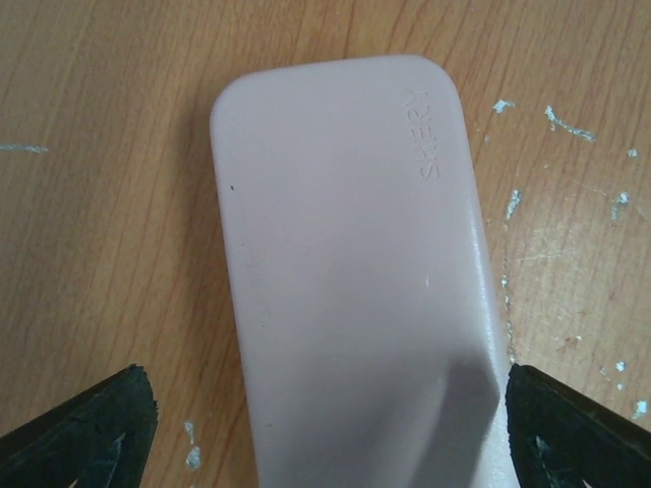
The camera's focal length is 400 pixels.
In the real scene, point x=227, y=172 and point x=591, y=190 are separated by 5 in, point to point.
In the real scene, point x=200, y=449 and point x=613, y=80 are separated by 7 in, point to point.
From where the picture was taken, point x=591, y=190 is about 5 in away.
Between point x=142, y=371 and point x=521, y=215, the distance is 5 in.
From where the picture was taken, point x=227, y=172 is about 4 in away.
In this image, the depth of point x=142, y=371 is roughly 4 in.
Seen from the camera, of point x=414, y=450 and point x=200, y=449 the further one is point x=200, y=449.
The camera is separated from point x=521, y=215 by 5 in.
